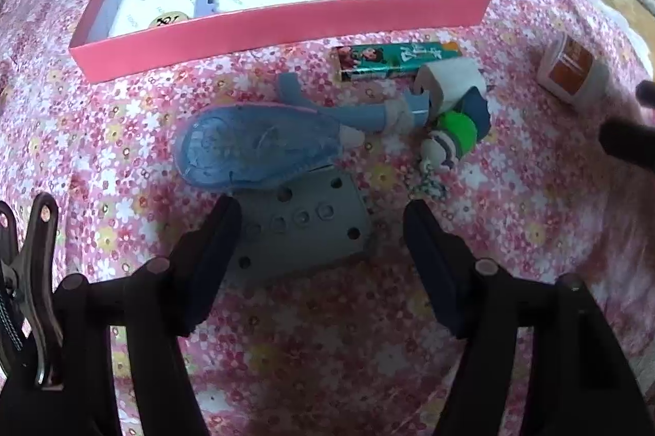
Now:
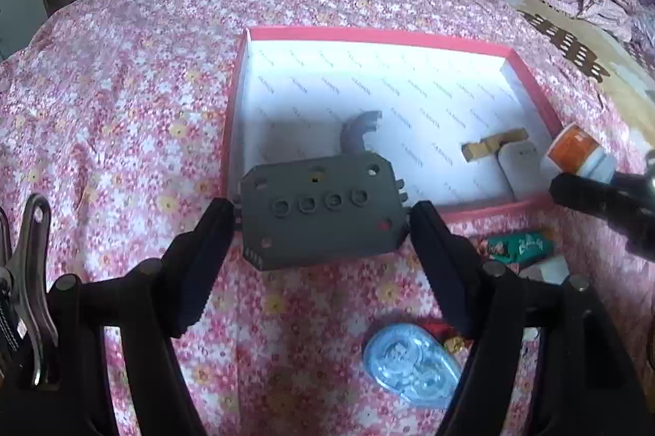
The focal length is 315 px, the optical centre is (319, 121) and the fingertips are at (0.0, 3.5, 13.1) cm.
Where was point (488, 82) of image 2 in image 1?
out of view
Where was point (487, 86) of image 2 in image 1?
out of view
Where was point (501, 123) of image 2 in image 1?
out of view
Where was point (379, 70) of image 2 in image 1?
out of view
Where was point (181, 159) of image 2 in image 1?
[70, 42]
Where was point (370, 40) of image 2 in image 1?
out of view
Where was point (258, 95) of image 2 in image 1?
out of view
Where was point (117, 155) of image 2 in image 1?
[30, 60]
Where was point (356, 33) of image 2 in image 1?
out of view
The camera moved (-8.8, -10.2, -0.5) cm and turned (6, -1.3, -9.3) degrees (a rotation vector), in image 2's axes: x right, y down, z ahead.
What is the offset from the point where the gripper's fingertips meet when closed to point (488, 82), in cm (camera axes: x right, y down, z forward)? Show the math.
In image 1: out of view, so can't triangulate
Estimated depth ≈ 29.8 cm
Right of the camera ≈ 18.0 cm
Down from the camera ≈ -4.2 cm
From the fingertips = (right, down, depth) - fingertips = (18.0, -4.2, 29.8) - (0.0, 3.5, 13.1) = (18.0, -7.7, 16.7) cm
Would closing now pinch that exact spot? no
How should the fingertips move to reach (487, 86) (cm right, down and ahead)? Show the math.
In image 1: out of view, so can't triangulate
Estimated depth ≈ 29.3 cm
Right of the camera ≈ 17.4 cm
Down from the camera ≈ -3.7 cm
From the fingertips = (right, down, depth) - fingertips = (17.4, -3.7, 29.3) - (0.0, 3.5, 13.1) = (17.4, -7.2, 16.2) cm
Would closing now pinch that exact spot? no
